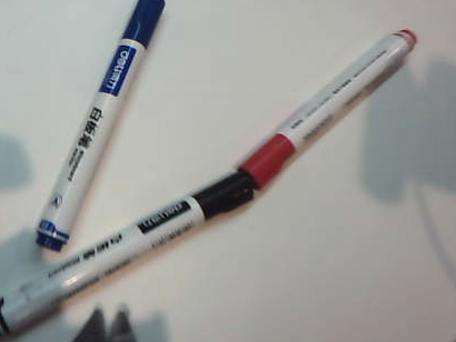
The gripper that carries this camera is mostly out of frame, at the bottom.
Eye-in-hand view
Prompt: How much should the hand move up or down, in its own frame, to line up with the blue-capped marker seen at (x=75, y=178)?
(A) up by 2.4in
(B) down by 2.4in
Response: (B) down by 2.4in

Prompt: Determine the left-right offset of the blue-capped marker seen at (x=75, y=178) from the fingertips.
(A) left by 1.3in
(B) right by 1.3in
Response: (A) left by 1.3in

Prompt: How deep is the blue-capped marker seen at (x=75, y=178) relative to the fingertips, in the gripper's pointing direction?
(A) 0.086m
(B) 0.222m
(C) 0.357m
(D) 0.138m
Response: (D) 0.138m

